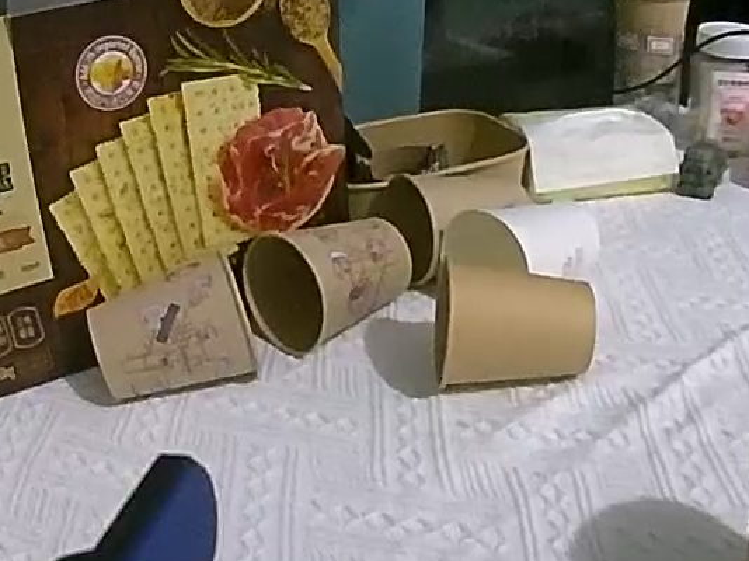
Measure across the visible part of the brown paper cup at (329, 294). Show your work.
True span ≈ 6.0 cm
Edge pixels: (319, 227), (336, 333)
Span in pixels = sqrt((336 - 319)^2 + (333 - 227)^2) = 107 px
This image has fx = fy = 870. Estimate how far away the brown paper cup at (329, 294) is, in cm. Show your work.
Distance from the camera = focal length * true span / span in pixels = 870 * 6.0 / 107 = 48.8 cm
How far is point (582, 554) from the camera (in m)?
0.356
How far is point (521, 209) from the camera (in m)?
0.517
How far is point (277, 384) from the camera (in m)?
0.462
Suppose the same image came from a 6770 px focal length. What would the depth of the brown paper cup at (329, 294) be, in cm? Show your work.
Distance from the camera = focal length * true span / span in pixels = 6770 * 6.0 / 107 = 379.6 cm
